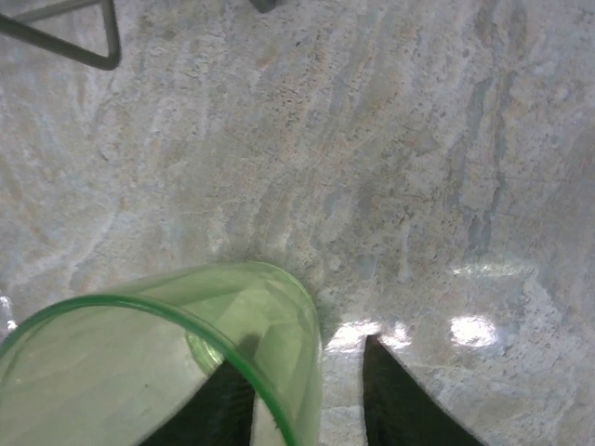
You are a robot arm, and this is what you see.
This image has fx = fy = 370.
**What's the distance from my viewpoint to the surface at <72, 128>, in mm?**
178

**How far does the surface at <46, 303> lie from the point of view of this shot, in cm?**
19.5

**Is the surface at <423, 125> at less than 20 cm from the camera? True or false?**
True

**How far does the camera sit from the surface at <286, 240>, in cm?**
16.1

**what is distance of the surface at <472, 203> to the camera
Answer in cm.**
14.3

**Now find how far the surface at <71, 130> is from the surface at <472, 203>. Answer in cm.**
18.9

